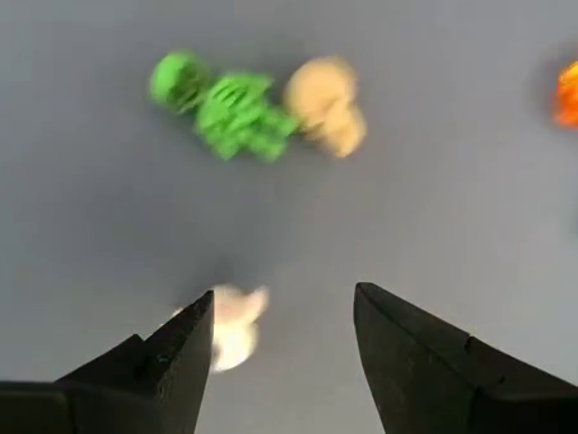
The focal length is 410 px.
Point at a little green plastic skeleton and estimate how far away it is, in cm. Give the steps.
Position in the image: (240, 122)
Edges: (171, 53), (283, 150)
Apparent size = √((283 - 171)² + (150 - 53)²) = 148 px
Real size ≈ 3.4 cm
Distance = focal length · real size / apparent size = 410 · 3.4 / 148 = 9.4 cm
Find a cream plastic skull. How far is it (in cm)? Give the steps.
Position in the image: (323, 86)
Edges: (302, 67), (360, 142)
Apparent size = √((360 - 302)² + (142 - 67)²) = 95 px
Real size ≈ 2.3 cm
Distance = focal length · real size / apparent size = 410 · 2.3 / 95 = 9.9 cm
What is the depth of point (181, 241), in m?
0.114
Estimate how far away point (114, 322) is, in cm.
11.9
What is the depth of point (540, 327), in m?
0.162
